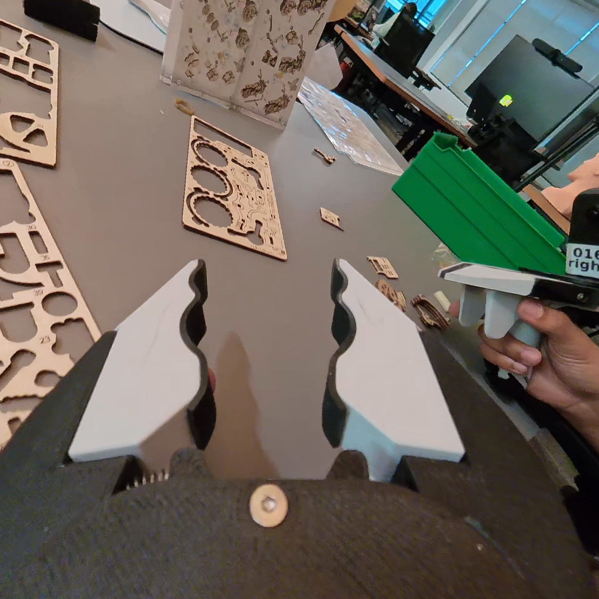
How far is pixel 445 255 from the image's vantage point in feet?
1.604

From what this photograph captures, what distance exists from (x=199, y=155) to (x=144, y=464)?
284 millimetres

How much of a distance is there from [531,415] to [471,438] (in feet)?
1.230

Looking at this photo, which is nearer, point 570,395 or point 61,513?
point 61,513

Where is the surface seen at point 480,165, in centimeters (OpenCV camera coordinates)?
(35.0, -26.5, 64.7)

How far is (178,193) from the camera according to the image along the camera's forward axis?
0.238 m

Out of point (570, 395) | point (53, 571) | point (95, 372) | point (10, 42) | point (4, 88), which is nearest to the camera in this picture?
point (53, 571)

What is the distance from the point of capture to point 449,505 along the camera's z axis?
5.8 cm

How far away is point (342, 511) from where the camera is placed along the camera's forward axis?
0.052 metres

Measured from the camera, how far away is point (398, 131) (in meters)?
4.395

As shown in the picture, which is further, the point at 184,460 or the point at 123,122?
the point at 123,122

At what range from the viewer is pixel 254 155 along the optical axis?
0.339 meters

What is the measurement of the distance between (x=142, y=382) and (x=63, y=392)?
1.7 cm

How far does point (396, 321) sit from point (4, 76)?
11.85 inches

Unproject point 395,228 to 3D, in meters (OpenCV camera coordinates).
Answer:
(0.134, -0.102, 0.463)

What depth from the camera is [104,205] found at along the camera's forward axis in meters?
0.190

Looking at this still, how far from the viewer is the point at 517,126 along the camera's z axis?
2.744 m

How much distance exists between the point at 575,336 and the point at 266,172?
1.031 ft

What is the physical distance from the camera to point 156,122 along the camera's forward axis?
0.273 meters

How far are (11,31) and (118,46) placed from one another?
10.6cm

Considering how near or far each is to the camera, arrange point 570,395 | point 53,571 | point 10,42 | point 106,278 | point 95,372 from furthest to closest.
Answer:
point 570,395 → point 10,42 → point 106,278 → point 95,372 → point 53,571

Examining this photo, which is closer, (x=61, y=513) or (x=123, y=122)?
(x=61, y=513)

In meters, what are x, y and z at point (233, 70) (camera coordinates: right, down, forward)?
(-0.077, -0.262, 0.348)
